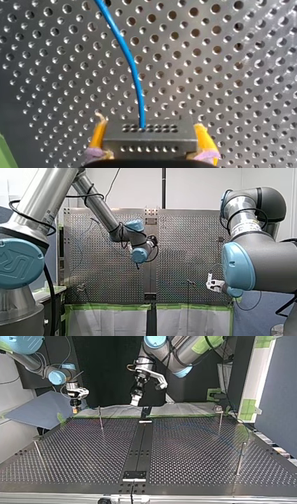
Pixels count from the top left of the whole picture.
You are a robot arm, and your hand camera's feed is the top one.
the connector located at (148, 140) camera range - 11.3 centimeters
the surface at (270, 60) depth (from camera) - 26.3 centimeters
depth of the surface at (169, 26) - 25.7 centimeters
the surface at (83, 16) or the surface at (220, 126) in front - the surface at (83, 16)
